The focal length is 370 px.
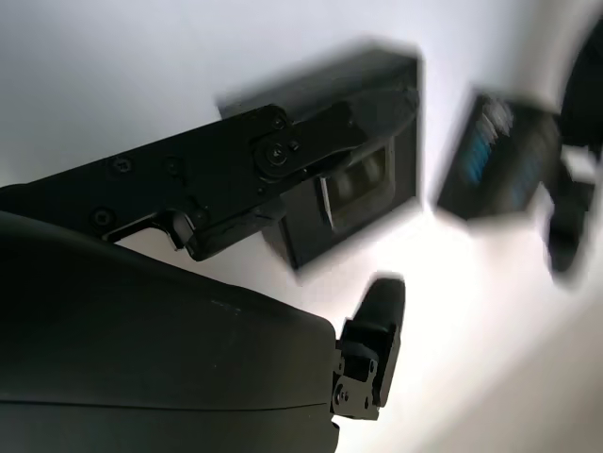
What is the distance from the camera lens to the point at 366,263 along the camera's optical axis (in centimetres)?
25.2

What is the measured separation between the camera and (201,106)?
158 millimetres

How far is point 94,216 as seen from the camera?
0.217 feet

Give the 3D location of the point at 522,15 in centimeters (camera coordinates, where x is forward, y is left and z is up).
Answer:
(24.1, -14.0, 13.9)

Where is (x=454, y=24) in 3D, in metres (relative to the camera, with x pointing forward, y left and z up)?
(0.213, -0.084, 0.118)

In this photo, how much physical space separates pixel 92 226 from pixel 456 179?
25.0 cm

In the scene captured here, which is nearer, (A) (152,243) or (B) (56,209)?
(B) (56,209)

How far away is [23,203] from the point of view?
0.060 meters

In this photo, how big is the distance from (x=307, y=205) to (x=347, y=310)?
13.2 centimetres

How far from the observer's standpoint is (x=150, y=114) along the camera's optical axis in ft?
0.489

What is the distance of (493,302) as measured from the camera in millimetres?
385

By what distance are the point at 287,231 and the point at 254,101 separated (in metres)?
0.058

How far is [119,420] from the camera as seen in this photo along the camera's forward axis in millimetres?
54

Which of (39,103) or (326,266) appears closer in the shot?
(39,103)

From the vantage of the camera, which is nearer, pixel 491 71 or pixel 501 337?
pixel 491 71

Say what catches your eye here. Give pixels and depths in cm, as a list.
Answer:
- box (310, 240): 16.3 cm
- lid (489, 159): 24.9 cm

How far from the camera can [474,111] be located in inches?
9.93

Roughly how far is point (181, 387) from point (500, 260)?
35.6 centimetres
